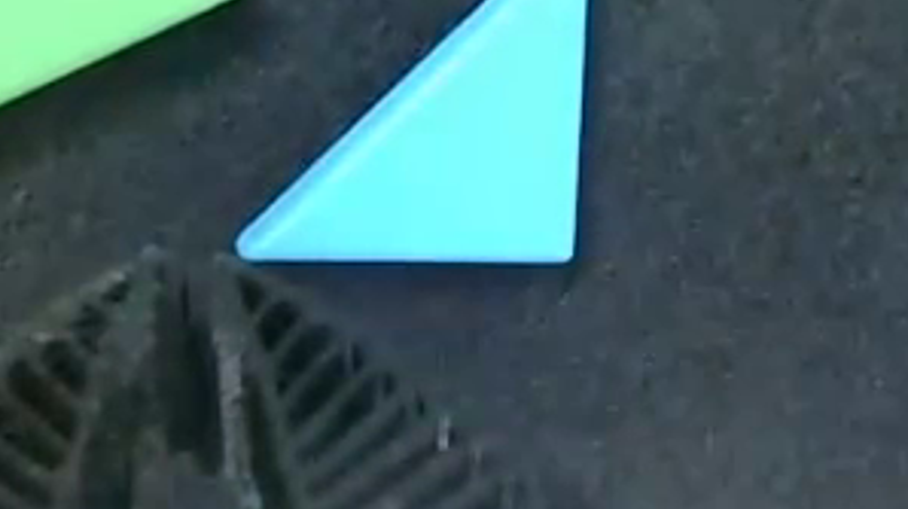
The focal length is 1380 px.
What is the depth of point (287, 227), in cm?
13.8
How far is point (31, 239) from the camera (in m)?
0.146
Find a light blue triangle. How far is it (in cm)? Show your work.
Pixel: (458, 166)
Endpoints: (403, 81), (571, 258)
Apparent size = √((571 − 403)² + (258 − 81)²) = 244 px
True size ≈ 2.5 cm
Depth = focal length × true size / apparent size = 1380 × 2.5 / 244 = 14.1 cm
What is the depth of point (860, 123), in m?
0.150
